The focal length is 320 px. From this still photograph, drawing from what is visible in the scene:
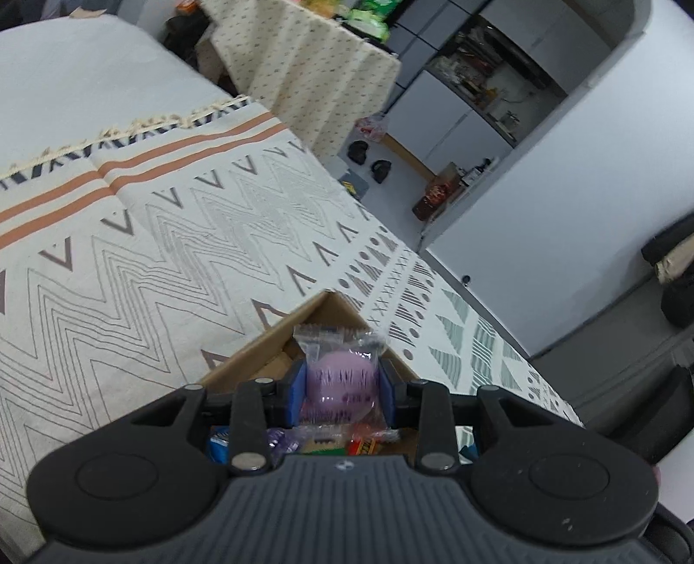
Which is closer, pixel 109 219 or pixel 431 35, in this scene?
pixel 109 219

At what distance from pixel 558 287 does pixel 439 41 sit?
2.429 m

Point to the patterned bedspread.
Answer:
(152, 260)

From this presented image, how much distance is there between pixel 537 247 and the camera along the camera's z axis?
1.339 metres

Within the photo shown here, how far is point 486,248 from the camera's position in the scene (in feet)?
4.778

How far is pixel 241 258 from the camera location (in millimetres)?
357

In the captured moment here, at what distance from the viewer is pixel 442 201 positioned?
1.799 m

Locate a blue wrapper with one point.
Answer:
(219, 447)

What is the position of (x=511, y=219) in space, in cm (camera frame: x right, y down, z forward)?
(78.1, -32.5, 133.2)

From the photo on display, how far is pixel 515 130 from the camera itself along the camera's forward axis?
228.4cm

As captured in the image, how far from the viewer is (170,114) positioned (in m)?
0.432

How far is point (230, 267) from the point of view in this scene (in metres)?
0.339

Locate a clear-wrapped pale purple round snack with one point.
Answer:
[341,382]

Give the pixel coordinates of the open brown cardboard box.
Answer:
(278, 347)

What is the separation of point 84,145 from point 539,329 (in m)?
1.941

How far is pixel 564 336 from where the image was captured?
1491 mm

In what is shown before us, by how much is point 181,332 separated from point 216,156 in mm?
315

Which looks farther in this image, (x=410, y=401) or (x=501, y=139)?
(x=501, y=139)

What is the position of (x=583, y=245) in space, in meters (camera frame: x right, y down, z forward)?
(1.151, -0.213, 1.227)

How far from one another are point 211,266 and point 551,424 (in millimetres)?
328

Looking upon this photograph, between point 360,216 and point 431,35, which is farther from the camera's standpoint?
point 431,35
